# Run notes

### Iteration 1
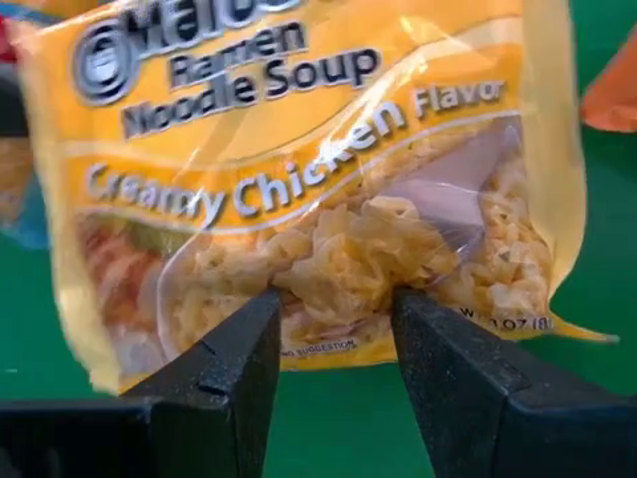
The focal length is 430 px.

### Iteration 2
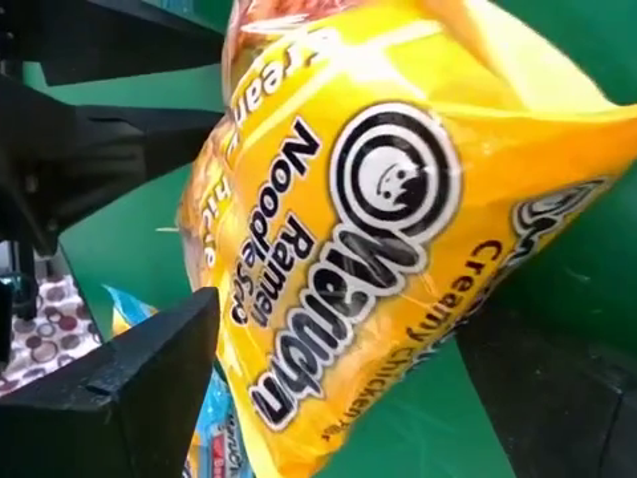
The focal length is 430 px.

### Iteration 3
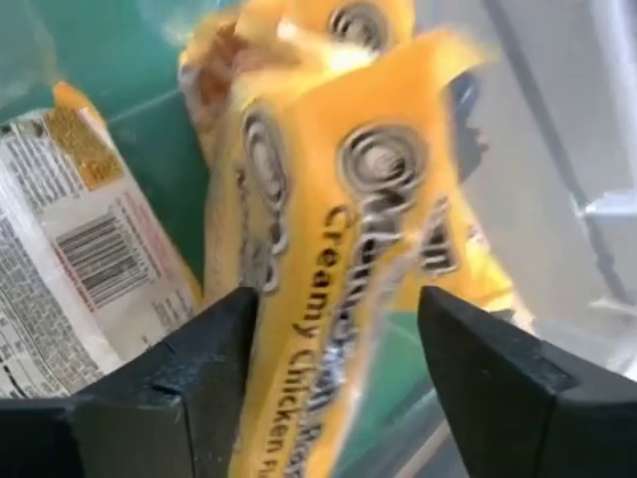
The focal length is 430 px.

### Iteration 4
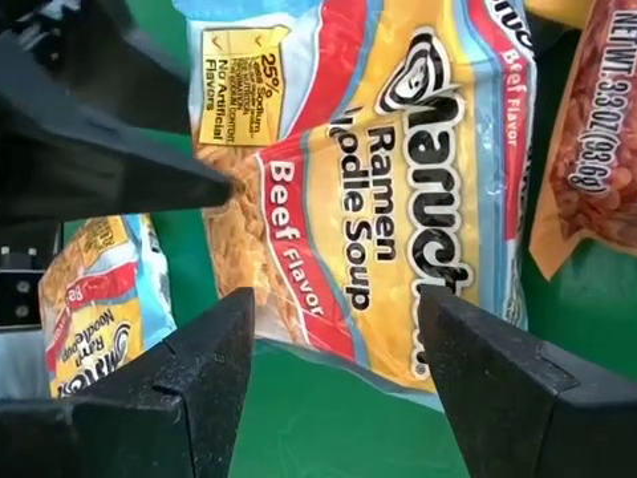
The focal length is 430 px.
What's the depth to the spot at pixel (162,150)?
14.2 cm

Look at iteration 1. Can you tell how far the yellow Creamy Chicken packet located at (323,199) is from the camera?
10.4 cm

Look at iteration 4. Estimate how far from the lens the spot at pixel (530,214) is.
14.0 cm

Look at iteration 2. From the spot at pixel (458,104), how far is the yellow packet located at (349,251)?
3.1 cm

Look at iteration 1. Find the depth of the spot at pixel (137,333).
12.1 cm

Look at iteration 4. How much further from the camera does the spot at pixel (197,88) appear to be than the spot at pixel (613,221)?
4.8 cm

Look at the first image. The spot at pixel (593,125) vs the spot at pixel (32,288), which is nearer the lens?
the spot at pixel (593,125)

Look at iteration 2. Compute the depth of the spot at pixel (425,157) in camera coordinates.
6.8 cm

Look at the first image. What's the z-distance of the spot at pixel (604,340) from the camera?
12.0 cm

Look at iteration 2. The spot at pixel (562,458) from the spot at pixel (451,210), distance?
4.6 cm

